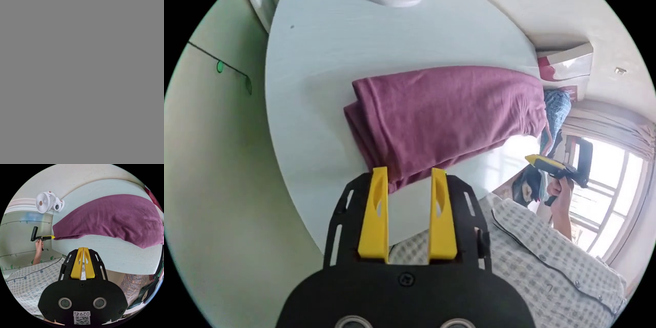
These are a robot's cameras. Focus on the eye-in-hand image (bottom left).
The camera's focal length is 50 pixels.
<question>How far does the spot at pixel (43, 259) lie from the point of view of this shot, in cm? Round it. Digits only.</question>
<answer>59</answer>
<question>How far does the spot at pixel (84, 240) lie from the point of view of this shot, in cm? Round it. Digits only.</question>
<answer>29</answer>
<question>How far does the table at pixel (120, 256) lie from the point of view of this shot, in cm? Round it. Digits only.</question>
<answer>18</answer>
